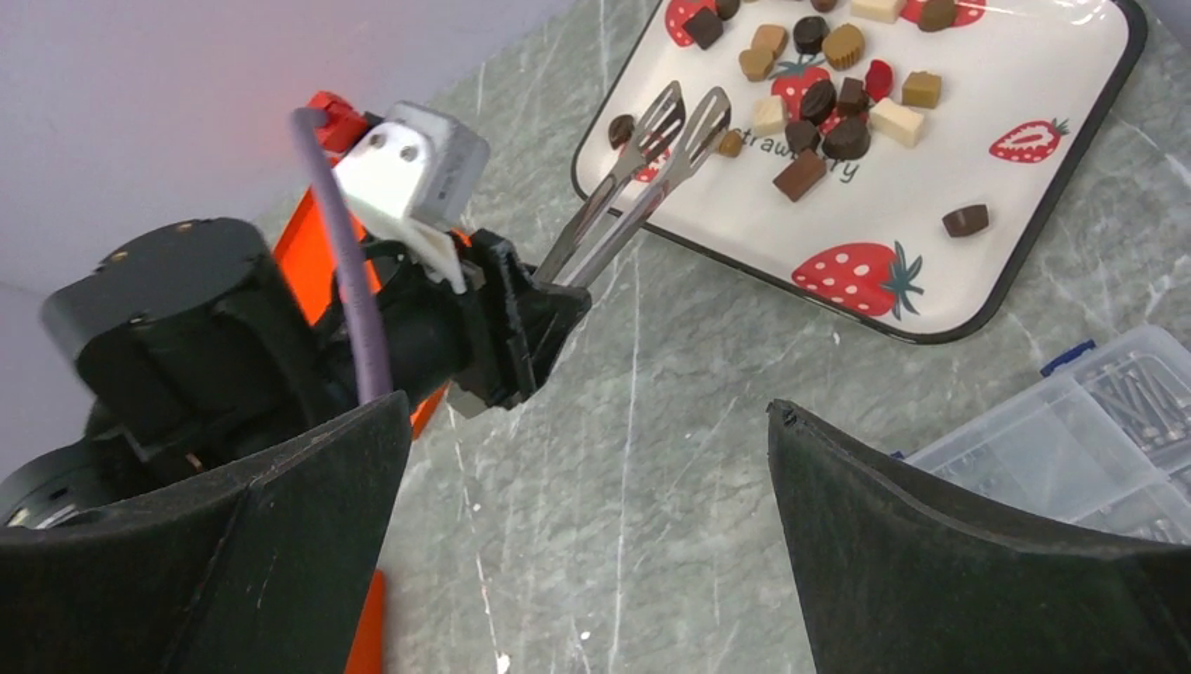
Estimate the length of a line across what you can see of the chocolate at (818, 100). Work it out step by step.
Real size ≈ 3.4 cm
Edge pixels: (810, 121), (828, 80)
Size in the image = √((828 − 810)² + (121 − 80)²) = 45 px
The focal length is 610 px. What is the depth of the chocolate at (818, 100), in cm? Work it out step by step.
Distance = focal length × real size ÷ size in the image = 610 × 3.4 ÷ 45 = 46.1 cm
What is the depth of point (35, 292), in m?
0.813
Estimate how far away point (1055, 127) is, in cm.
39.7
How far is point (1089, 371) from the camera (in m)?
0.330
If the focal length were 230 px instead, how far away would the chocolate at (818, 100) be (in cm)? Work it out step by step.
Distance = focal length × real size ÷ size in the image = 230 × 3.4 ÷ 45 = 17.4 cm
